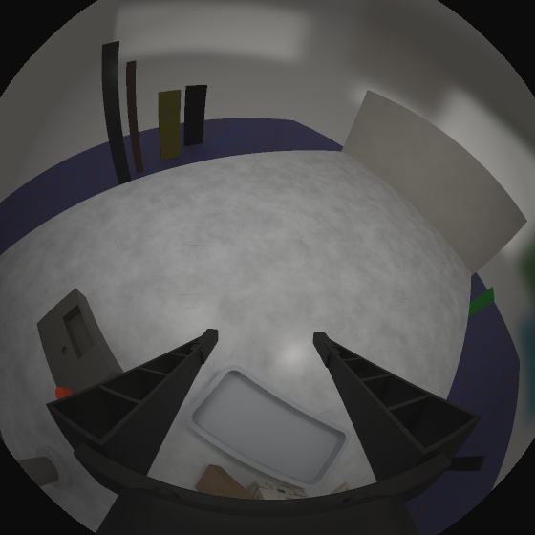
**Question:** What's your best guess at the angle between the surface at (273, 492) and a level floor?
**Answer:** 90°

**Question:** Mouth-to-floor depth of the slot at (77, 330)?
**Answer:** 21 millimetres

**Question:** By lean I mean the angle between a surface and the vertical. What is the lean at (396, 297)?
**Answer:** 90°

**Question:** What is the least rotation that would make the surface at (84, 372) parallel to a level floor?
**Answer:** 0°

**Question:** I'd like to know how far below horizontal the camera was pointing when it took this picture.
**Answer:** 53°

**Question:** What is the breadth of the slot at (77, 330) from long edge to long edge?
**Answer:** 43 millimetres

